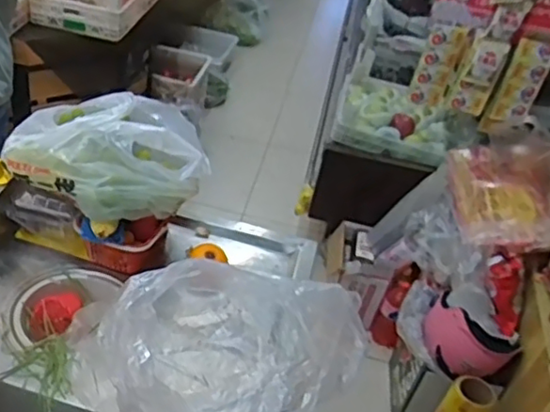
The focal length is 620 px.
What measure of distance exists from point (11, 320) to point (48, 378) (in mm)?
129

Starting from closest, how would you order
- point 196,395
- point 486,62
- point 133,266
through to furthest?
point 196,395 < point 133,266 < point 486,62

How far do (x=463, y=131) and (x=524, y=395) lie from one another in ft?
2.921

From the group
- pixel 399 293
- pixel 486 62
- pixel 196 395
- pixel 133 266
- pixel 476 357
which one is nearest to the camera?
pixel 196 395

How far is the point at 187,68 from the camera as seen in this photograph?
283.7 centimetres

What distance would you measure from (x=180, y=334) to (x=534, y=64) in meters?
1.269

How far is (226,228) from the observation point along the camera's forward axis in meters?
1.208

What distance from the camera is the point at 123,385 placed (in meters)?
0.738

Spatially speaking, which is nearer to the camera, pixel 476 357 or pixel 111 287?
pixel 111 287

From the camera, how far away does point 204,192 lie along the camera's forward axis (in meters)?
2.621

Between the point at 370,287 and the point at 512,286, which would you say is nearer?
the point at 512,286

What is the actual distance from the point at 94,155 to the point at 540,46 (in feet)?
4.135

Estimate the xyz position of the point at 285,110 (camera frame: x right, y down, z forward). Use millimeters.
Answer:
(33, -419, 2860)

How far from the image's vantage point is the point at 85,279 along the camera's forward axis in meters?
1.037

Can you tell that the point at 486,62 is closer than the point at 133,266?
No

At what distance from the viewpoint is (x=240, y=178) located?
8.876 ft

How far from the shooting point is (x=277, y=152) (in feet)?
9.204

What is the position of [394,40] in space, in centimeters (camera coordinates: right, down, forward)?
(43.7, -62.0, 254.1)

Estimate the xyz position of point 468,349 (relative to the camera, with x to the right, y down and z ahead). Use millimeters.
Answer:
(471, 360, 1608)

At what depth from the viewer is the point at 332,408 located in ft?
5.897

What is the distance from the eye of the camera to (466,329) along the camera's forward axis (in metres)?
1.609

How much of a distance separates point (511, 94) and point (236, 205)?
3.798 feet

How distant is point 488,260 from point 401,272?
399 mm
